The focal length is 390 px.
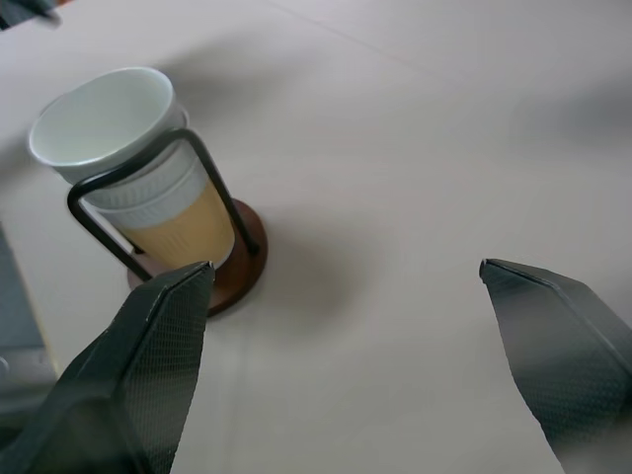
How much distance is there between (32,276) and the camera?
0.310 meters

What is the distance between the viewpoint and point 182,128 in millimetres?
182

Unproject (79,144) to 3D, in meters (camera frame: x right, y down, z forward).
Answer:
(-0.105, -0.043, 0.174)

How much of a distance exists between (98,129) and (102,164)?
0.99 inches

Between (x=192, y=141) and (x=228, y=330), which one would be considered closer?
(x=192, y=141)

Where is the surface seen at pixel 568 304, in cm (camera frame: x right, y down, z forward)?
(4.6, 1.2, 6.9)

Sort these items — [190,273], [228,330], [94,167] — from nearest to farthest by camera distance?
[190,273] → [94,167] → [228,330]

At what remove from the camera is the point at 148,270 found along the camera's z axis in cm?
27.1

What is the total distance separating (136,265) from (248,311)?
2.96 inches

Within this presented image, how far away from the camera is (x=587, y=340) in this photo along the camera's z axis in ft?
0.211

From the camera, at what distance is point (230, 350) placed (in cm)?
24.5

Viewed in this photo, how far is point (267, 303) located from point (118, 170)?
0.129 metres

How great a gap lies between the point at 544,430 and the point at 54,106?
0.759 ft

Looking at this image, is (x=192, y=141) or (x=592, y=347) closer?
(x=592, y=347)

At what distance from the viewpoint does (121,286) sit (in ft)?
0.943

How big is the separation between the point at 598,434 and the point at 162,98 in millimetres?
193

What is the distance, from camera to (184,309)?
0.080m

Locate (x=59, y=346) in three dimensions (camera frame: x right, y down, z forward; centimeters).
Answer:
(-17.5, 7.4, 26.8)

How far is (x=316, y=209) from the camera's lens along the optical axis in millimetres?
298

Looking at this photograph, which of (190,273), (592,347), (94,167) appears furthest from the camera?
(94,167)

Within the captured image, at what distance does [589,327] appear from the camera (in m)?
0.064

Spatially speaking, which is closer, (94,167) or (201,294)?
(201,294)

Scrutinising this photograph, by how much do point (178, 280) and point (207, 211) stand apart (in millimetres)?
150
